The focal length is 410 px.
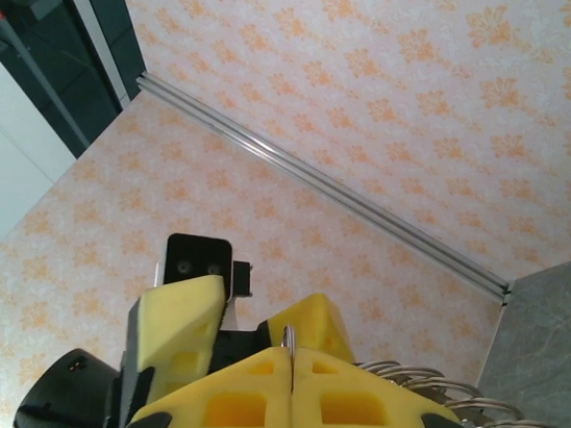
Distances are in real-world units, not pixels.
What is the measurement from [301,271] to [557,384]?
47.8cm

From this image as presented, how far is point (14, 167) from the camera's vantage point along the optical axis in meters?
2.330

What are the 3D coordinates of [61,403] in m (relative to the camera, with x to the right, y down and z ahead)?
(-0.130, 0.110, 0.238)

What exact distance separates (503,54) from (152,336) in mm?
501

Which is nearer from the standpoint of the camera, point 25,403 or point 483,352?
point 25,403

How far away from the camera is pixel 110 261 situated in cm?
82.6

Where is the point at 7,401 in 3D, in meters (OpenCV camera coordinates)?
(-0.488, 0.330, 0.723)

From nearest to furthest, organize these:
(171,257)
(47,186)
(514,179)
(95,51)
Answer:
(171,257), (514,179), (95,51), (47,186)

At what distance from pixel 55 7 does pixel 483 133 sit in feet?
8.241

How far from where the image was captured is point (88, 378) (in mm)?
250

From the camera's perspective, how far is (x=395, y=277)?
0.877 m

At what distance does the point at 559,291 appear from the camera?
2.166ft

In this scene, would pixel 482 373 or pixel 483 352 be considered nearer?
pixel 482 373

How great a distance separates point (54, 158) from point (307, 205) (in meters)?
2.259

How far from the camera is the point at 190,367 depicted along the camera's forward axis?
0.152 metres

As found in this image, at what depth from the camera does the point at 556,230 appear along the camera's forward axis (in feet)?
2.159

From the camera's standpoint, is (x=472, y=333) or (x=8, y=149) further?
(x=8, y=149)

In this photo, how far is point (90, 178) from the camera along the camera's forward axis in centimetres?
88.2

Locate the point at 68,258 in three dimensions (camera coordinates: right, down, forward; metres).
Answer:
(-0.433, 0.089, 0.819)

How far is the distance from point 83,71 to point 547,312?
9.668 feet

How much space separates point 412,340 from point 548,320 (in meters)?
0.266

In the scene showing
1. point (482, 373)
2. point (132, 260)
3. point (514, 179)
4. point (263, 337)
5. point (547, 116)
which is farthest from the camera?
point (132, 260)

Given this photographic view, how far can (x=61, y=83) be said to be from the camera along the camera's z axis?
262.3 centimetres
